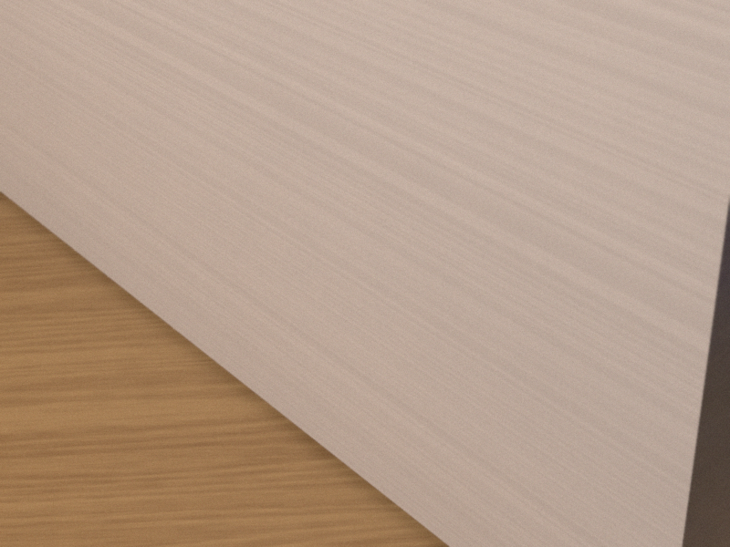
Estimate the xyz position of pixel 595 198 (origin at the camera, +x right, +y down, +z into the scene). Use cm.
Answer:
(3.4, -1.1, 17.8)

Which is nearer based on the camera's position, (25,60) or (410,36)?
(410,36)

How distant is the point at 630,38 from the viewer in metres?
0.159

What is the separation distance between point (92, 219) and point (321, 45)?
0.483 ft

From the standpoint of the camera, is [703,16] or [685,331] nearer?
[703,16]

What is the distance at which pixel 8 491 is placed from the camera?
28.6 centimetres

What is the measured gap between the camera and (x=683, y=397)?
0.182 metres

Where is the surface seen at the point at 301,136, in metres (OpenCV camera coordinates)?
(-0.012, -0.027, 0.234)

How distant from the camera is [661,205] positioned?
6.61 inches

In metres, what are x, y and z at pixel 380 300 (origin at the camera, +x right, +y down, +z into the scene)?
(0.003, 0.005, 0.238)

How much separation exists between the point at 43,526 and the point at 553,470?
0.126m

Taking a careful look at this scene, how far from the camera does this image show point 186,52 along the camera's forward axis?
25.6 centimetres

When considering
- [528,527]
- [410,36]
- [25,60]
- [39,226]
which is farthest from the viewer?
[39,226]

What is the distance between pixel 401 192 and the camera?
0.710ft

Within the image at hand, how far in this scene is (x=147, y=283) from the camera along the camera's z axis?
1.086ft

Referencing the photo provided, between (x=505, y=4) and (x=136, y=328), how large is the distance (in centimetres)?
19.0

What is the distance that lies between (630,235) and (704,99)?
0.028 m

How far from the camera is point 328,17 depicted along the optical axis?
0.690 ft

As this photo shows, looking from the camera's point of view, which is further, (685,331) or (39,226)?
(39,226)

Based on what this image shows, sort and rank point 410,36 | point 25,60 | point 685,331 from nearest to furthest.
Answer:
1. point 685,331
2. point 410,36
3. point 25,60

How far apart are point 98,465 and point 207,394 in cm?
3.4

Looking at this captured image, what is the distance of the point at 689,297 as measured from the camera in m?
0.171

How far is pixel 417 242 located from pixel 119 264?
5.75 inches
